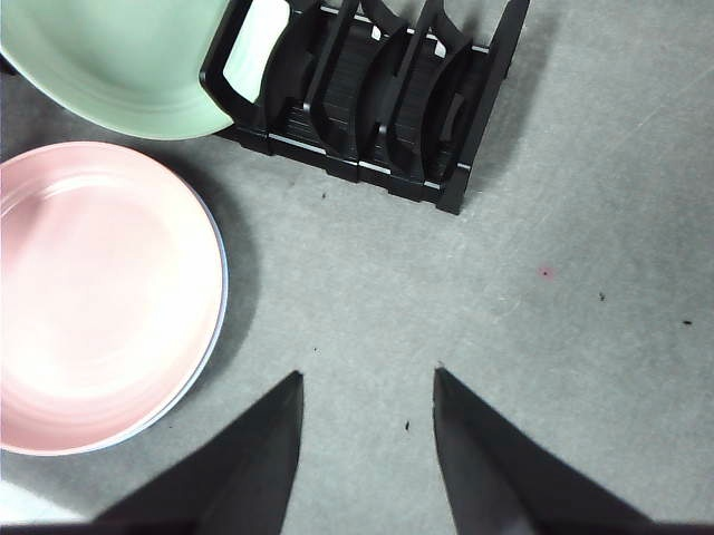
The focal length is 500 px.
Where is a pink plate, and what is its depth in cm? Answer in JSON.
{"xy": [100, 301], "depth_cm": 34.8}
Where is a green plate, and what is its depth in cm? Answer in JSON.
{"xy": [124, 67], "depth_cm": 31.9}
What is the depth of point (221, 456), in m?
0.08
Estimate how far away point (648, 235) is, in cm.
33.2
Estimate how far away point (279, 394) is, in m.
0.11
